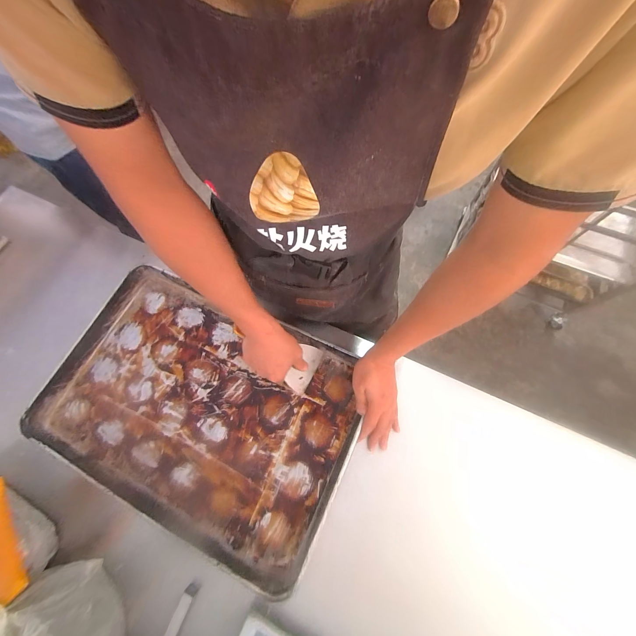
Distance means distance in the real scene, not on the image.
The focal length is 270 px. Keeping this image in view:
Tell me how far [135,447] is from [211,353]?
0.745ft

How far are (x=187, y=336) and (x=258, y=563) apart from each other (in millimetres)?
447

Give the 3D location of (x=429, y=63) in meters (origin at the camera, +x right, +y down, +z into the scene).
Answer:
(0.063, -0.145, 0.155)

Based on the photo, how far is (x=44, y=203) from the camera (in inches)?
33.05

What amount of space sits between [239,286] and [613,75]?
385 mm

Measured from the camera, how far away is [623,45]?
14.0 cm

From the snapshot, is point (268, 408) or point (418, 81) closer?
point (418, 81)

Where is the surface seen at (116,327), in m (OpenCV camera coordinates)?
(-0.465, 0.022, 0.629)

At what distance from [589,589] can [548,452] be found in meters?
0.254

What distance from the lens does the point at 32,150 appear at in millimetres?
754

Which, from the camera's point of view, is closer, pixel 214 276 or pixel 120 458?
pixel 214 276

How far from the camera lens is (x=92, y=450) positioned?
54.7 cm

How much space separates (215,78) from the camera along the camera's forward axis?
0.543ft

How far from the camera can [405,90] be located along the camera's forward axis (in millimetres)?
168

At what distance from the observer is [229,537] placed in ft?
1.571

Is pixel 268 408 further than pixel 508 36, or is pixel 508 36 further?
pixel 268 408

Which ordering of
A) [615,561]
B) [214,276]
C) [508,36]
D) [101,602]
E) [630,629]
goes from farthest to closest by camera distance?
[615,561] > [630,629] > [101,602] > [214,276] > [508,36]

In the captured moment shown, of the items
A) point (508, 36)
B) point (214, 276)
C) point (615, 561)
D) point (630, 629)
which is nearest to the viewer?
point (508, 36)

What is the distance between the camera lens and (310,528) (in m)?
0.474

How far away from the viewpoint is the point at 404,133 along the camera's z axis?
18.6 cm

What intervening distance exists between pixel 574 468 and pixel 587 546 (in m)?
0.150

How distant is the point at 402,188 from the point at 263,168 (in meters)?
0.135

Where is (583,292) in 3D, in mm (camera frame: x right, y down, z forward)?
(1328, -126, 1365)
